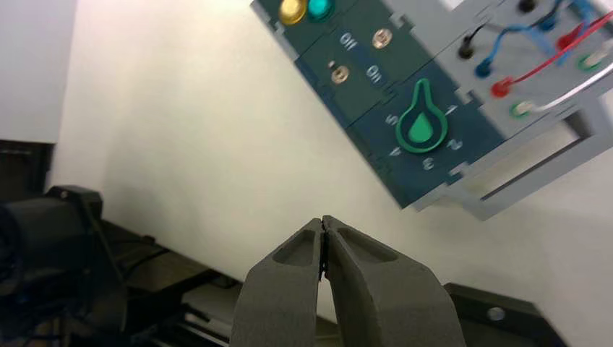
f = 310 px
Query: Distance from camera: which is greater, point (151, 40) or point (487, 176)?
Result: point (151, 40)
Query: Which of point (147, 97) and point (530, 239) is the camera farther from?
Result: Point (147, 97) sits farther back.
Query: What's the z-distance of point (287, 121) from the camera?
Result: Somewhere near 17.5 in.
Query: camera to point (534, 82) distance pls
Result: The depth is 10.0 in.
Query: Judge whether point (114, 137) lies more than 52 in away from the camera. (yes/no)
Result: No
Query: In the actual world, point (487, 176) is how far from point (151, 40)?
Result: It's about 22.9 in.
